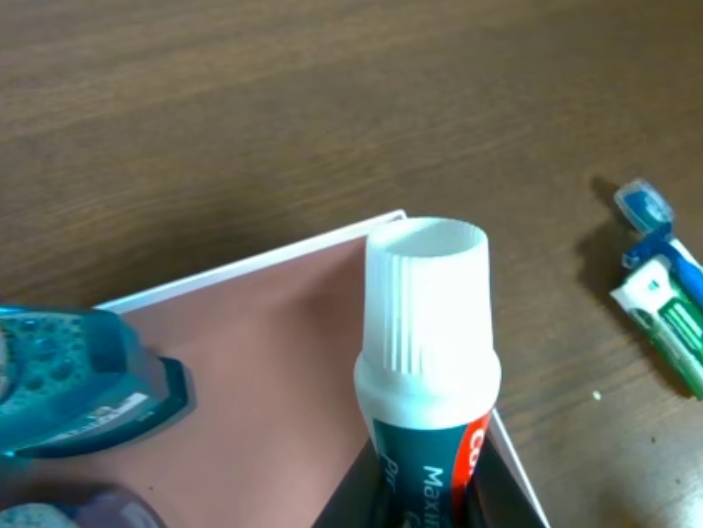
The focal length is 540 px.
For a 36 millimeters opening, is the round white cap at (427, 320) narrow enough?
yes
